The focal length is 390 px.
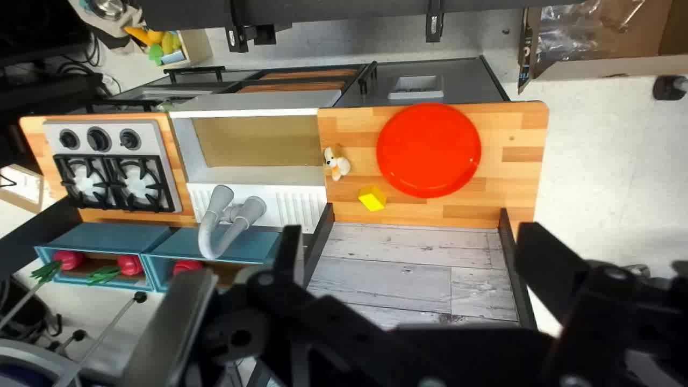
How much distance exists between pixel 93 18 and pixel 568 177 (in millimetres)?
1634

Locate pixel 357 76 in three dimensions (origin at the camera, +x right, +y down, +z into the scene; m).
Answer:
(0.033, -0.306, 1.017)

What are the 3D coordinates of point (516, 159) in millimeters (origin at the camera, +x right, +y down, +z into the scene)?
(298, -61, 686)

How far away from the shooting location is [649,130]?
1.180 meters

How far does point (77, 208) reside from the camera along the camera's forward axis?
40.53 inches

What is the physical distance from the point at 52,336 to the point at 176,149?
268.3 cm

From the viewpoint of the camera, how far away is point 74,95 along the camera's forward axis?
1.493 metres

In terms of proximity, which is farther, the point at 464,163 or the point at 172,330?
the point at 464,163

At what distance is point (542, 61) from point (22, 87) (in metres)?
1.661

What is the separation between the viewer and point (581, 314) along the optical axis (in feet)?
0.274

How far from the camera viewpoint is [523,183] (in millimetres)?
703

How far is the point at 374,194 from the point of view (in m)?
0.749

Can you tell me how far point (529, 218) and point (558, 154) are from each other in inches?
26.04

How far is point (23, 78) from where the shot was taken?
1.455m

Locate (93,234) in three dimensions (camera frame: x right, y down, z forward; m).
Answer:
(-0.625, 0.098, 0.983)

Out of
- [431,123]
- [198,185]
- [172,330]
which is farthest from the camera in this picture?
[198,185]

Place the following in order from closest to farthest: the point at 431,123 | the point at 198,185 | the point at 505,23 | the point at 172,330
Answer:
the point at 172,330
the point at 431,123
the point at 198,185
the point at 505,23

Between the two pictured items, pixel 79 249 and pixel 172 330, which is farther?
pixel 79 249

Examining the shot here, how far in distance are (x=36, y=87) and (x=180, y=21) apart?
103.4cm

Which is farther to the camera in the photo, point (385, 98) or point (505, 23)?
point (505, 23)

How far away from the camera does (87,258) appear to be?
985 millimetres

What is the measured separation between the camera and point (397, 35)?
1.185m

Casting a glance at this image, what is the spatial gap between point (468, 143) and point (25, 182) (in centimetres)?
154.1
